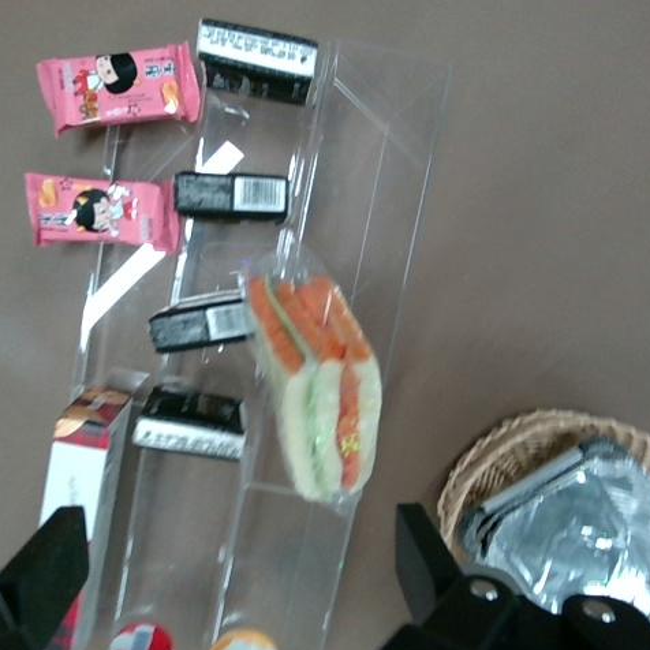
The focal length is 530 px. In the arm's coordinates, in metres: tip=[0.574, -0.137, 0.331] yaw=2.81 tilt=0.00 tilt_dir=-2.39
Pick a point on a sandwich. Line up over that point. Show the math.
Sandwich: at (318, 385)
Going straight down, the gripper lands at: (270, 339)
Gap right in the image ≈ 0.027 m
Gap up in the image ≈ 0.016 m, after correcting for the viewing angle (in raw pixels, the point is below the landing spot)
Image right, in the arm's axes = (cos(yaw), sin(yaw)) = (cos(2.81), sin(2.81)) = (-0.946, 0.326)
Image up, in the arm's axes = (-sin(yaw), cos(yaw)) = (-0.326, -0.946)
Move = gap right × image right + gap up × image up = 0.027 × (-0.946, 0.326) + 0.016 × (-0.326, -0.946) = (-0.031, -0.006) m
Target = tip + move = (0.574, -0.137) + (-0.031, -0.006) = (0.543, -0.143) m
Distance to move = √((-0.031)² + (-0.006)²) = 0.032 m
Lined up already (within 0.02 m)? 0.032 ≥ 0.02, so no
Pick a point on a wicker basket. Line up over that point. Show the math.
Wicker basket: at (493, 471)
Going straight down, the gripper lands at: (270, 339)
Gap right in the image ≈ 0.200 m
Gap up in the image ≈ -0.124 m
Image right, in the arm's axes = (cos(yaw), sin(yaw)) = (cos(2.81), sin(2.81)) = (-0.946, 0.326)
Image up, in the arm's axes = (-sin(yaw), cos(yaw)) = (-0.326, -0.946)
Move = gap right × image right + gap up × image up = 0.200 × (-0.946, 0.326) + (-0.124) × (-0.326, -0.946) = (-0.149, 0.183) m
Target = tip + move = (0.574, -0.137) + (-0.149, 0.183) = (0.425, 0.046) m
Distance to move = √((-0.149)² + 0.183²) = 0.236 m
Lined up already (within 0.02 m)? 0.236 ≥ 0.02, so no
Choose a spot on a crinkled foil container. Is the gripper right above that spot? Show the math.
Crinkled foil container: at (594, 531)
Going straight down, the gripper lands at: (270, 339)
Gap right in the image ≈ 0.284 m
Gap up in the image ≈ -0.173 m
Image right, in the arm's axes = (cos(yaw), sin(yaw)) = (cos(2.81), sin(2.81)) = (-0.946, 0.326)
Image up, in the arm's axes = (-sin(yaw), cos(yaw)) = (-0.326, -0.946)
Move = gap right × image right + gap up × image up = 0.284 × (-0.946, 0.326) + (-0.173) × (-0.326, -0.946) = (-0.212, 0.256) m
Target = tip + move = (0.574, -0.137) + (-0.212, 0.256) = (0.362, 0.119) m
Distance to move = √((-0.212)² + 0.256²) = 0.332 m
Lined up (within 0.02 m)? 0.332 ≥ 0.02, so no
